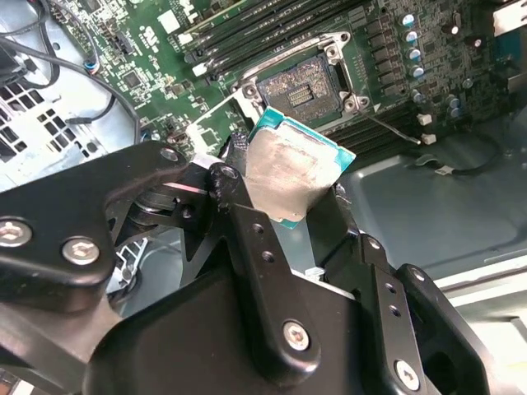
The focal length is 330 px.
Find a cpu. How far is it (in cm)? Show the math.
Pixel: (290, 174)
Opposite edges: (247, 148), (324, 192)
Span in pixels = sqrt((324 - 247)^2 + (192 - 148)^2) = 89 px
Actual span ≈ 4.0 cm
Distance from the camera = focal length * actual span / span in pixels = 330 * 4.0 / 89 = 14.8 cm
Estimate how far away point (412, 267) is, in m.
0.12
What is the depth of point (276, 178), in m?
0.14
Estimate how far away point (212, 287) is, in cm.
7.2
